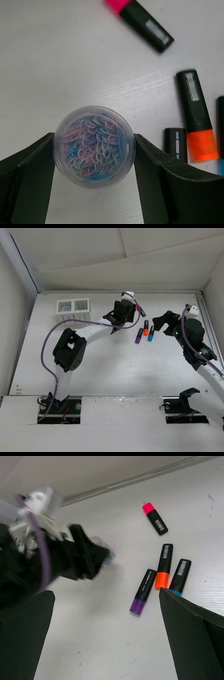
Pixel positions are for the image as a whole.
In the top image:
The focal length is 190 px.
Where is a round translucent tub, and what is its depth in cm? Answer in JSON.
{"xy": [93, 143], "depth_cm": 13.9}
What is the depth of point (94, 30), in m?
0.24
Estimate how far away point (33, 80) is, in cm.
23.5
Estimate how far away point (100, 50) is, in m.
0.24
